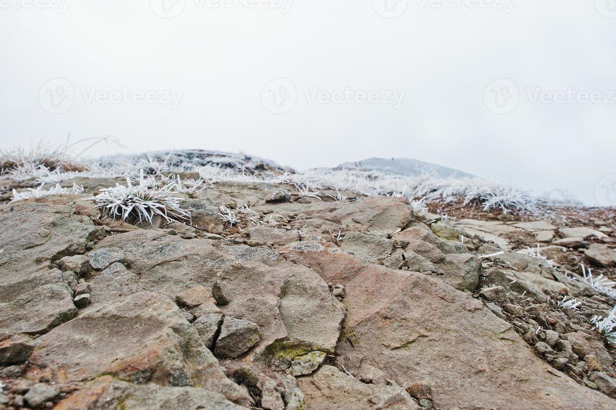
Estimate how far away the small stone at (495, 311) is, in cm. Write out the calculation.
Edges: (485, 302), (506, 319)
Physical size ~ 6.2 cm
Size in pixels = sqrt((506 - 485)**2 + (319 - 302)**2) = 27 px
Focal length ~ 380 px
Distance = focal length * physical size / size in pixels = 380 * 6.2 / 27 = 87.3 cm
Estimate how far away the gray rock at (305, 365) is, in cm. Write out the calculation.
Edges: (289, 369), (325, 358)
Physical size ~ 6.8 cm
Size in pixels = sqrt((325 - 289)**2 + (369 - 358)**2) = 38 px
Distance = focal length * physical size / size in pixels = 380 * 6.8 / 38 = 68.0 cm
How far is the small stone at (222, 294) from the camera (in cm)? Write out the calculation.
Edges: (221, 280), (221, 304)
Physical size ~ 4.9 cm
Size in pixels = 304 - 280 = 24 px
Distance = focal length * physical size / size in pixels = 380 * 4.9 / 24 = 77.6 cm
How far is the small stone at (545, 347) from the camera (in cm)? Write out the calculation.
Edges: (538, 341), (550, 353)
Physical size ~ 3.6 cm
Size in pixels = sqrt((550 - 538)**2 + (353 - 341)**2) = 17 px
Distance = focal length * physical size / size in pixels = 380 * 3.6 / 17 = 80.5 cm
